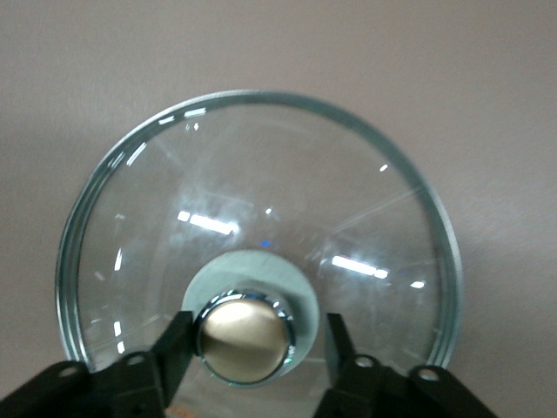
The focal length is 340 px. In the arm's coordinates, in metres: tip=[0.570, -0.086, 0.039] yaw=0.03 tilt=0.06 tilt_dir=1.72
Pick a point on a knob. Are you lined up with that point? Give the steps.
Knob: at (244, 338)
Where the gripper would land: (260, 340)
Offset right in the picture ≈ -0.005 m
Offset up in the picture ≈ 0.009 m
Picture right, in the arm's axes = (cos(yaw), sin(yaw)) = (cos(0.03), sin(0.03)) = (1.000, 0.030)
Picture up, in the arm's axes = (-sin(yaw), cos(yaw)) = (-0.030, 1.000)
Move = offset right × picture right + offset up × picture up = -0.005 × (1.000, 0.030) + 0.009 × (-0.030, 1.000) = (-0.005, 0.009) m
New position = tip + move = (0.570, -0.086) + (-0.005, 0.009) = (0.565, -0.077) m
Length of the move = √((-0.005)² + 0.009²) = 0.010 m
Lined up (within 0.02 m)? 0.010 < 0.02, so yes
